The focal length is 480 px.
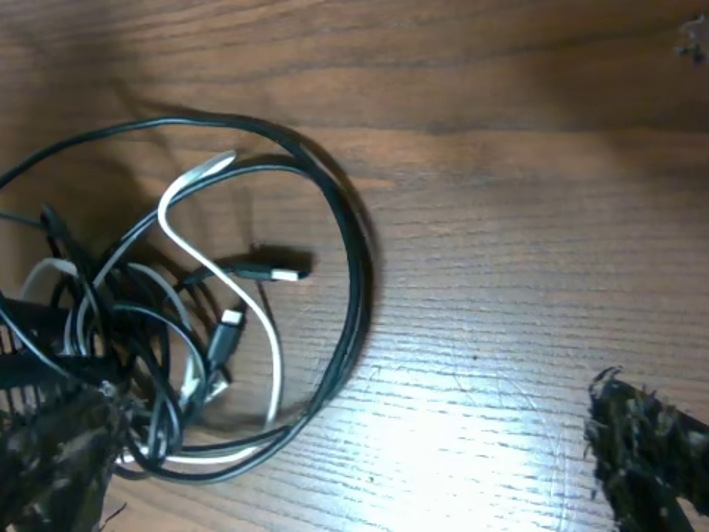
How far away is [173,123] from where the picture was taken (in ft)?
0.767

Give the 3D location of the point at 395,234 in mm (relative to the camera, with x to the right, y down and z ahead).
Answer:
(17, -13, 199)

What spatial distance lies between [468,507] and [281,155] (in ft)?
0.557

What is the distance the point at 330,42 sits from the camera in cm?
20.2

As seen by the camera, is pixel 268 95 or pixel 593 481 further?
pixel 268 95

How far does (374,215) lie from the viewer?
0.661 feet

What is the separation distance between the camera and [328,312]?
214 millimetres

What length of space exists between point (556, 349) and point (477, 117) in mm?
92

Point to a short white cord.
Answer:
(161,210)

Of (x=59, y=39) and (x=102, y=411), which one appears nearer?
(x=102, y=411)

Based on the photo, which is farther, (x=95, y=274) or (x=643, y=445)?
(x=95, y=274)

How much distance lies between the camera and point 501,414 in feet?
0.622

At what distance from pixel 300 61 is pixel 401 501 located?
0.197 metres

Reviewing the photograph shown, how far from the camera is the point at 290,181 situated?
215mm

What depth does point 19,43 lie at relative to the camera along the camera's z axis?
0.902 feet

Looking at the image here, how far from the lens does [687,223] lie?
0.161m

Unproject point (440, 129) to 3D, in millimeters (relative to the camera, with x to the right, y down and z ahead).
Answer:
(34, -53, 188)

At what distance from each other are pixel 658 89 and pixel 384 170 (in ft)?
0.322
